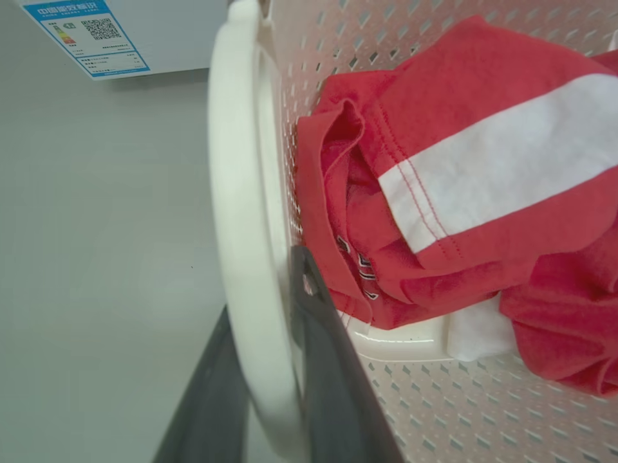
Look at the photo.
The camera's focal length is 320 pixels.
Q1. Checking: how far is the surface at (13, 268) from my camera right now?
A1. The camera sees the surface at (13, 268) at a depth of 0.237 m.

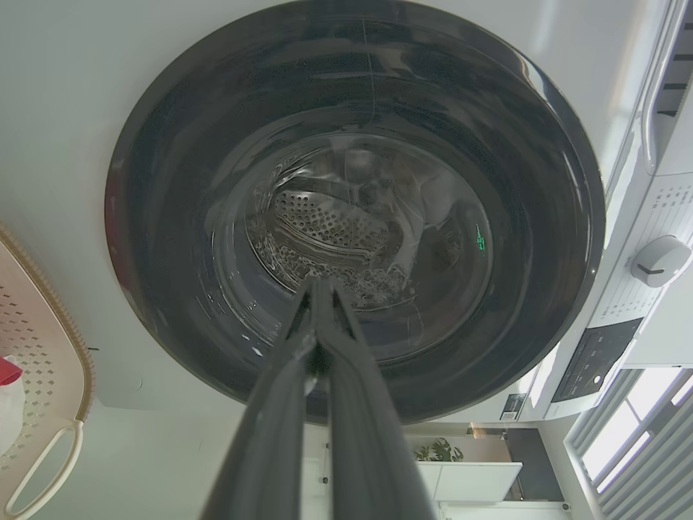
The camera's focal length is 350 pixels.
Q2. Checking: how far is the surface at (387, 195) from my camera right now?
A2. The camera sees the surface at (387, 195) at a depth of 0.376 m.

